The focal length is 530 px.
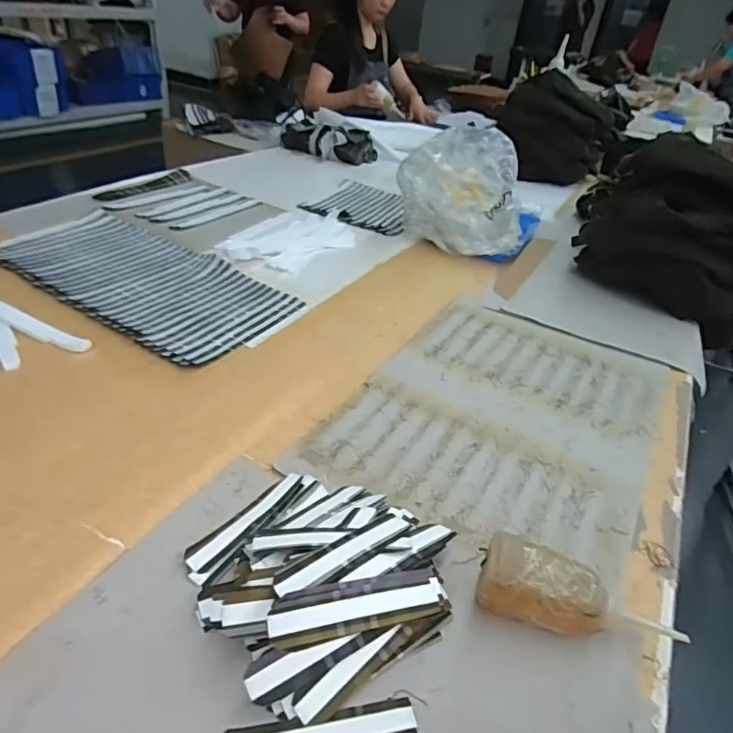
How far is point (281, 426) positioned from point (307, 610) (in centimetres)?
27.5

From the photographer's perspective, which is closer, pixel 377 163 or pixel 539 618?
pixel 539 618

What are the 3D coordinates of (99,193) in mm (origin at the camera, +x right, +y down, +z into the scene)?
(-556, -360, 1115)

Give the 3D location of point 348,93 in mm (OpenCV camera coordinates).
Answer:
(-62, -948, 1855)

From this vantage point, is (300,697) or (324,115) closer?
(300,697)

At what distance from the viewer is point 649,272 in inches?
38.64

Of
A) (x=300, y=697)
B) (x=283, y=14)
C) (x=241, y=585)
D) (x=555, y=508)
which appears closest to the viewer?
(x=300, y=697)

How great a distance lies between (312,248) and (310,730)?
2.722ft

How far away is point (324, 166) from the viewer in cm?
150.8

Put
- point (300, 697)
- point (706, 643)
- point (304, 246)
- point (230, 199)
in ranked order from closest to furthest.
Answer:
point (300, 697) → point (304, 246) → point (230, 199) → point (706, 643)

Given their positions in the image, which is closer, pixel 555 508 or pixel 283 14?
pixel 555 508

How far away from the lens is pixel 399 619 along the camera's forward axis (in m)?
0.427

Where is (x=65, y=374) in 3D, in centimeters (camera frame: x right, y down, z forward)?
(-38.3, 1.0, 68.0)

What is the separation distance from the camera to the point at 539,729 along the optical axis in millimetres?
401

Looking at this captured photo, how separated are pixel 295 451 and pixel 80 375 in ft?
0.994

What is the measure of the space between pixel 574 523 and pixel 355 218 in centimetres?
84.1

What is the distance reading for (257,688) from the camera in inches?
15.13

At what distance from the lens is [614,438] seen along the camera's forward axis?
68.4cm

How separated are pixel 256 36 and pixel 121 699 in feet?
8.790

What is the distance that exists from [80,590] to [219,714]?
0.165m

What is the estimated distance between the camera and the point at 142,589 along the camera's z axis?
0.466 meters

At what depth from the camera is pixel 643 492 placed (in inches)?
24.10

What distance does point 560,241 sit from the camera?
1218 mm
